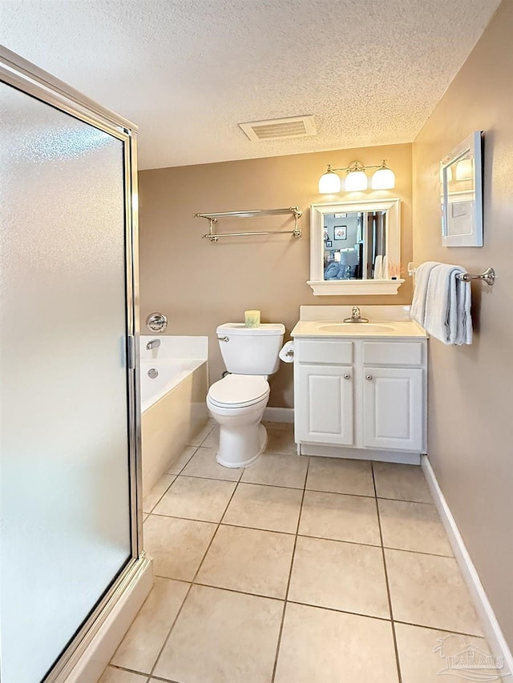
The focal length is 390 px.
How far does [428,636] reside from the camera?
126 cm

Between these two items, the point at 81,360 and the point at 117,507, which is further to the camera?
the point at 117,507

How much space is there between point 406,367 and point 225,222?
5.49 ft

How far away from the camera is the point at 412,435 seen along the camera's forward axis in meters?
2.26

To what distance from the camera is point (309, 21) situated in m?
1.36

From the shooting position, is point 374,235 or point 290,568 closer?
point 290,568

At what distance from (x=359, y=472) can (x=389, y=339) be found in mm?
810

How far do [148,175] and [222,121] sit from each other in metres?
1.08

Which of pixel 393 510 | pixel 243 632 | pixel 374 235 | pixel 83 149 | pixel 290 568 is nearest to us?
pixel 83 149

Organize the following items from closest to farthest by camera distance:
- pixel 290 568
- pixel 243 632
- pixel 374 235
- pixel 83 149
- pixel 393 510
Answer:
pixel 83 149 < pixel 243 632 < pixel 290 568 < pixel 393 510 < pixel 374 235

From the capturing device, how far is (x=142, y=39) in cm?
144

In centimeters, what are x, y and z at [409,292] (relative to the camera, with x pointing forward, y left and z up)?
(272, -106, 34)

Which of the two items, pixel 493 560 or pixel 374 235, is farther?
pixel 374 235

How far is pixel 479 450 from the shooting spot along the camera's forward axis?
53.8 inches

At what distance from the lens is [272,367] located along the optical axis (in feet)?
8.94

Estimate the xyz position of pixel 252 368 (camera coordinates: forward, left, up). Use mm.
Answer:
(2727, 25, -191)

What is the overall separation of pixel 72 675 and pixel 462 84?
243 centimetres

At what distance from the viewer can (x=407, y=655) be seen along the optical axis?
1.20 m

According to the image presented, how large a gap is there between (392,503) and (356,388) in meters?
0.64

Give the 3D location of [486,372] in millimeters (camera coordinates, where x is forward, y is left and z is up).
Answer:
(1315, -778, -105)

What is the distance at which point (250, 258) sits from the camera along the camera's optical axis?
2934 millimetres

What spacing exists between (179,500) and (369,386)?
4.06 ft

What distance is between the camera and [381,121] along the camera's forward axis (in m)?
2.21
